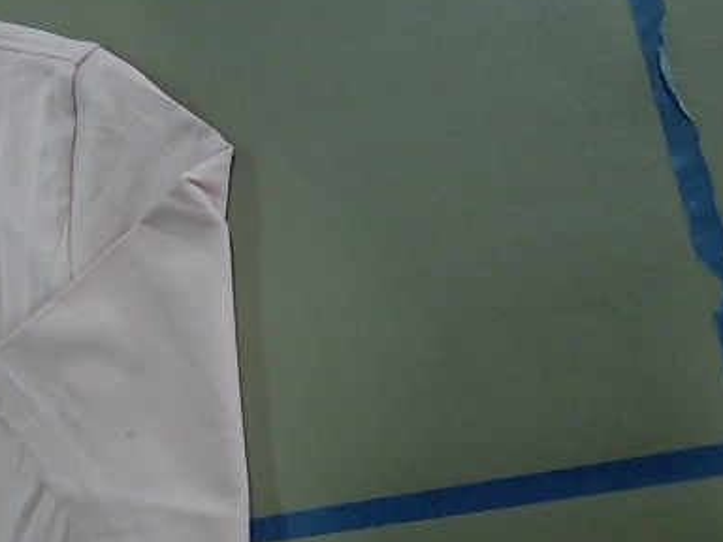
Query: Say which is nearer to the lens: point <601, 66> or point <49, 53>. Reply in plain English.
Result: That would be point <601, 66>.
Query: Could you estimate how far point <648, 164> is from the camera? Reply in plain English.
Result: Estimated at 29.4 cm.
Query: How much distance separates the camera from point <268, 330>? Reply in plain English.
Result: The camera is 32.4 cm from point <268, 330>.
Query: Less than 61 cm between the lens and point <160, 49>? Write 1 for yes and 0 for no.
Result: 1
